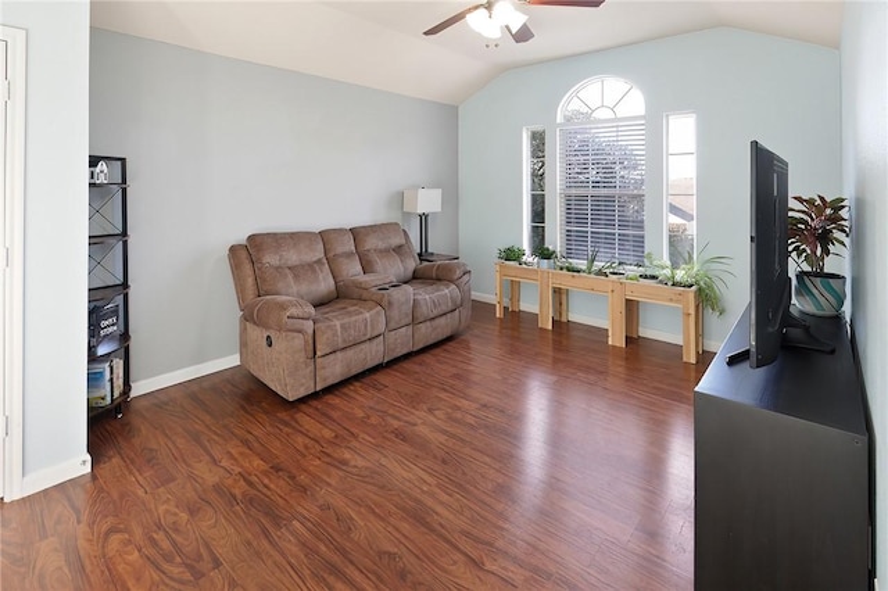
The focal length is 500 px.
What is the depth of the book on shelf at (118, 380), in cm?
317.6
